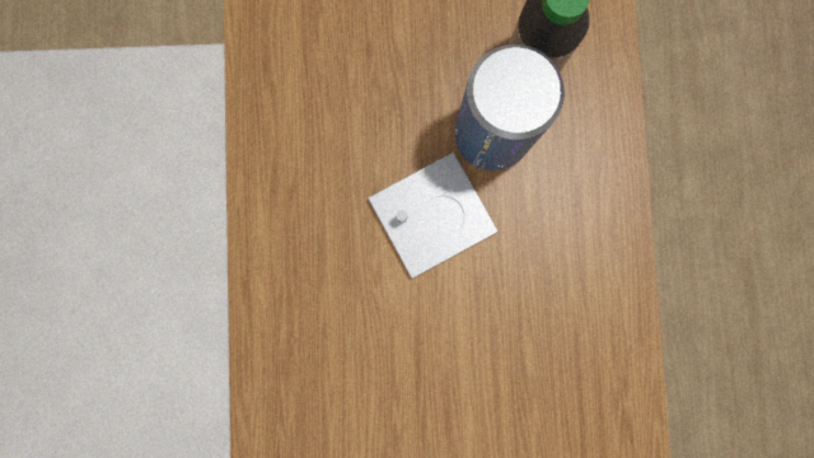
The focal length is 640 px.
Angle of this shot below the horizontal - 85°
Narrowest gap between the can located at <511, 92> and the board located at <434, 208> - 0.6 centimeters
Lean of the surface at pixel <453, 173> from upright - 90°
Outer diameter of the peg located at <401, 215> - 0.9 centimeters
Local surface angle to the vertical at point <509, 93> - 90°
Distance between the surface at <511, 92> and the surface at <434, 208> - 14.1 centimeters
